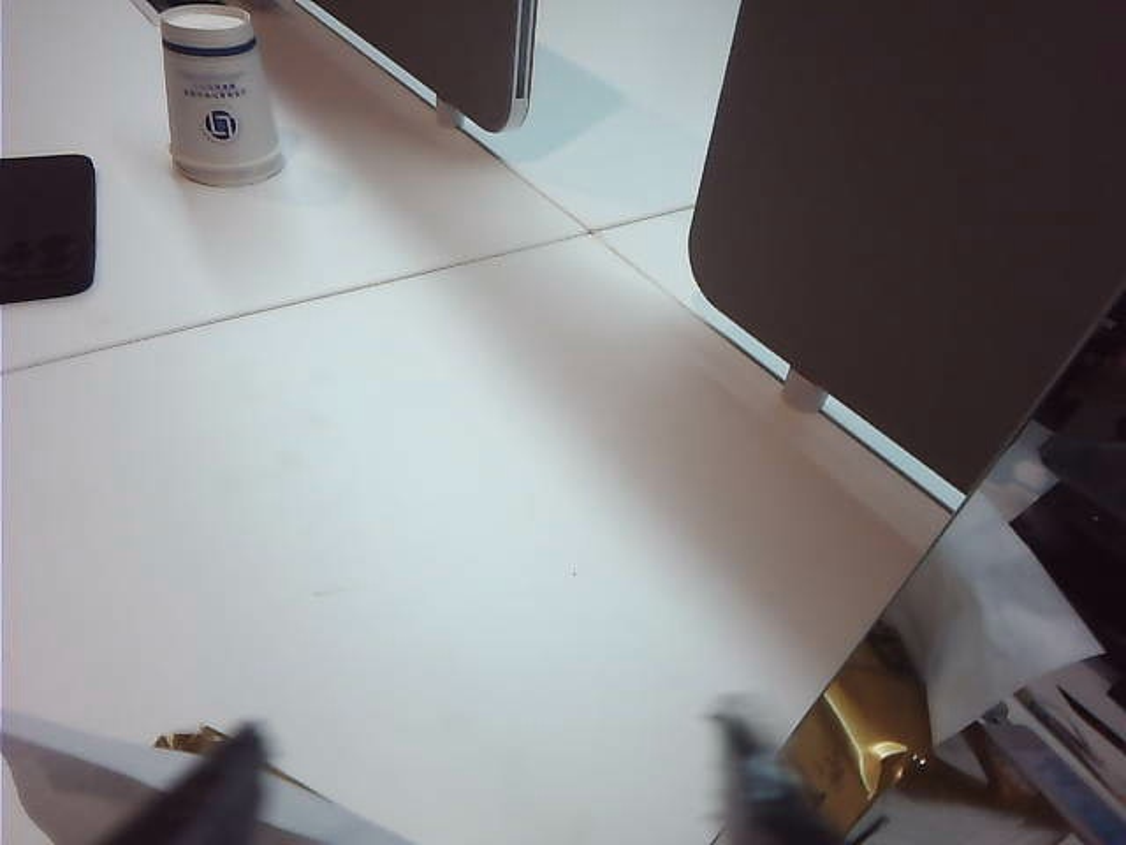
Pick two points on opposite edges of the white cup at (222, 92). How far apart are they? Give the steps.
Real size ≈ 6.1 cm
Endpoints: (167, 105), (264, 83)
Apparent size = √((264 - 167)² + (105 - 83)²) = 99 px
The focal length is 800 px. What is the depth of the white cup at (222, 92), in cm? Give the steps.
Distance = focal length · real size / apparent size = 800 · 6.1 / 99 = 49.3 cm
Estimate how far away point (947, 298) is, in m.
0.324
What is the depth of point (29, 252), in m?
0.434
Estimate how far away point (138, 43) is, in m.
0.717
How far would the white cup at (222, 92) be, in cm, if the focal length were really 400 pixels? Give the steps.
Distance = focal length · real size / apparent size = 400 · 6.1 / 99 = 24.6 cm
